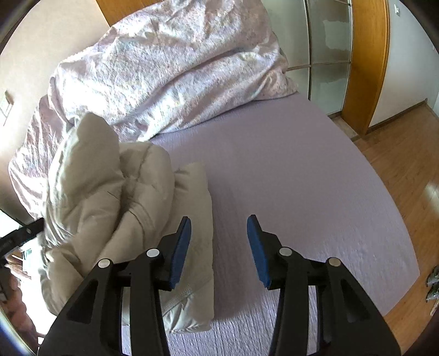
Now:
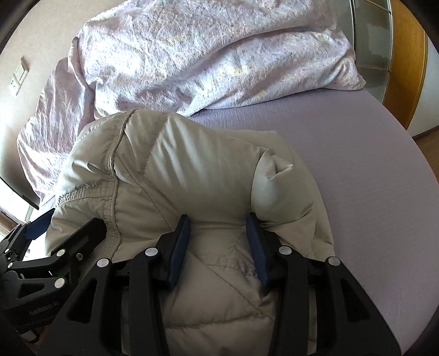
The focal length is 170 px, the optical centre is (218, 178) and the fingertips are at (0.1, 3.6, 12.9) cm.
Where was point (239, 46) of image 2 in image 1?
[177, 81]
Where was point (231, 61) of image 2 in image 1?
[171, 95]
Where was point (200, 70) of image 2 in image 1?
[151, 104]
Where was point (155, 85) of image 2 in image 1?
[119, 120]
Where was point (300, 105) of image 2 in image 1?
[230, 121]
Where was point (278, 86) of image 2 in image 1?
[209, 109]
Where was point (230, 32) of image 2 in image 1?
[166, 73]
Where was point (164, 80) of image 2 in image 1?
[124, 116]
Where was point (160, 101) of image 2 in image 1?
[124, 131]
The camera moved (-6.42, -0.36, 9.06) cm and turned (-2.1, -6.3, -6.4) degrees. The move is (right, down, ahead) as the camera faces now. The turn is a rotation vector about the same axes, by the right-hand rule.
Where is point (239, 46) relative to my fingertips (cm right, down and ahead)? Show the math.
In image 1: (177, 81)
Lens distortion: too large to triangulate
Depth ≈ 21.0 cm
Right of the camera ≈ 3.5 cm
Down from the camera ≈ -21.3 cm
From the fingertips = (right, down, depth) - fingertips = (3.5, -21.3, 21.0) - (0.1, 3.6, 12.9) = (3.4, -24.9, 8.1) cm
Between the fingers? no
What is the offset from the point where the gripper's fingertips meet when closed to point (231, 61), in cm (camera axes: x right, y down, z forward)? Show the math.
In image 1: (171, 95)
Lens distortion: too large to triangulate
Depth ≈ 22.9 cm
Right of the camera ≈ 2.1 cm
Down from the camera ≈ -19.2 cm
From the fingertips = (right, down, depth) - fingertips = (2.1, -19.2, 22.9) - (0.1, 3.6, 12.9) = (2.0, -22.8, 10.0) cm
Between the fingers? no
